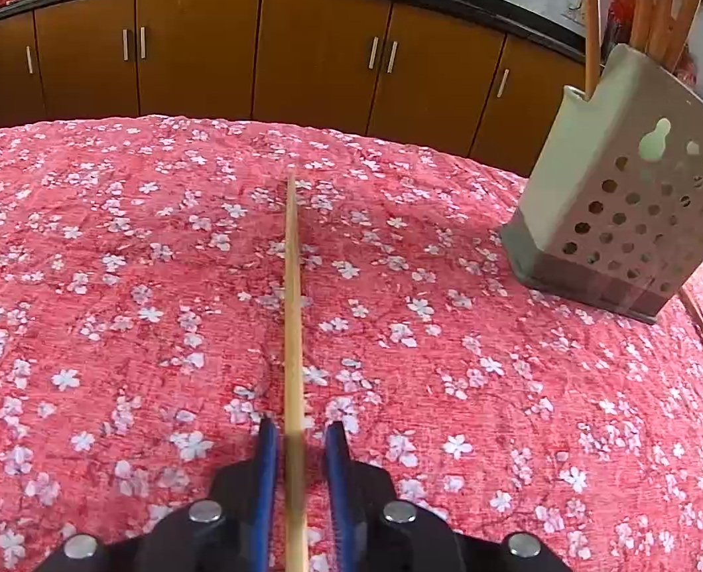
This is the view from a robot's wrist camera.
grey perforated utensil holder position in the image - (634,209)
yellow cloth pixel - yellow cloth not visible
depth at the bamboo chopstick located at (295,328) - 15.2 cm
